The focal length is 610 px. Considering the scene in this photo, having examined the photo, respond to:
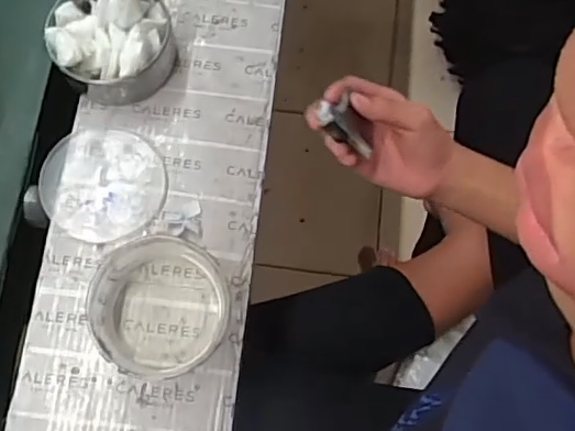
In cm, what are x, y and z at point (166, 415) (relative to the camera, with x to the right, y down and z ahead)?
(-10.7, 17.6, 53.6)

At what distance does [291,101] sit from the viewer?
160.8 centimetres

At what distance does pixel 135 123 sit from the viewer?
61.8 centimetres

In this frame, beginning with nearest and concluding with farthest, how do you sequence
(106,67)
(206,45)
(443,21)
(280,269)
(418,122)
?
(418,122)
(106,67)
(206,45)
(280,269)
(443,21)

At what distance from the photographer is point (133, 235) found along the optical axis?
0.574 metres

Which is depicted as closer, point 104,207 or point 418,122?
point 418,122

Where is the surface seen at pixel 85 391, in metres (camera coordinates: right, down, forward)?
(-0.180, 0.157, 0.536)

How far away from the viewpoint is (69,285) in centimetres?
56.4

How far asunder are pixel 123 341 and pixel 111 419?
69 mm

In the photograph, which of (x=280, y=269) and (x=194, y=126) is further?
(x=280, y=269)

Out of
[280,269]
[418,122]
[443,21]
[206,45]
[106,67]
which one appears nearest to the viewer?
[418,122]

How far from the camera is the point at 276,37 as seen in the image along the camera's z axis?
0.661 m

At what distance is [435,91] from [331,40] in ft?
1.055

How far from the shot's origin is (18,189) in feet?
1.980

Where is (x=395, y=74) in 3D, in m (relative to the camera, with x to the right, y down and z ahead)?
(0.298, -0.393, 1.723)

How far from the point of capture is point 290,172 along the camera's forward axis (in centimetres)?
153.0

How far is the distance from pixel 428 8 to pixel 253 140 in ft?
3.980

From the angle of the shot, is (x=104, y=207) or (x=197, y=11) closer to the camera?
(x=104, y=207)

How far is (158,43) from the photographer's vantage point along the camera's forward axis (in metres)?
0.581

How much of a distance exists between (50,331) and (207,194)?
195mm

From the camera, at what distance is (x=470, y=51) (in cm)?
156.4

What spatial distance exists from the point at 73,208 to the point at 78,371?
0.508 feet

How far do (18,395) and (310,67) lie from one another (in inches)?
51.22
